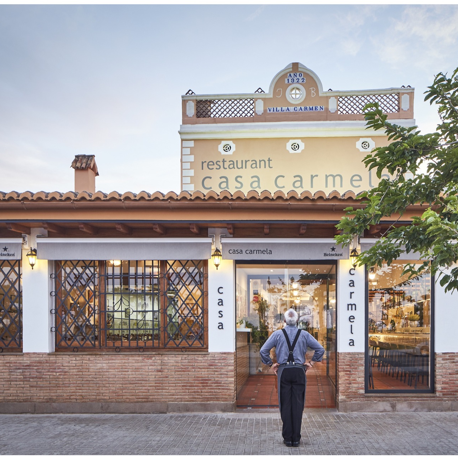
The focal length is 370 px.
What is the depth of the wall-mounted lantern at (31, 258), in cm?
627.7
